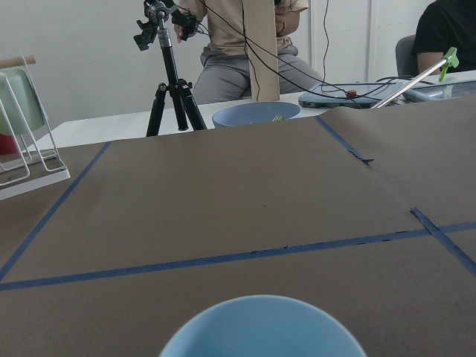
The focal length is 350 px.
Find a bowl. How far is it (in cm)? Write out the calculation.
Location: (258, 111)
Edge pixels: (212, 118), (299, 106)
Size in the image = sqrt((299 - 212)^2 + (118 - 106)^2) = 88 px
Physical size: about 19.7 cm
Depth = focal length * physical size / size in the image = 350 * 19.7 / 88 = 78.4 cm
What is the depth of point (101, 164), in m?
0.56
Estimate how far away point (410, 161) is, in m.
0.45
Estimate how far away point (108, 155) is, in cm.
59.2
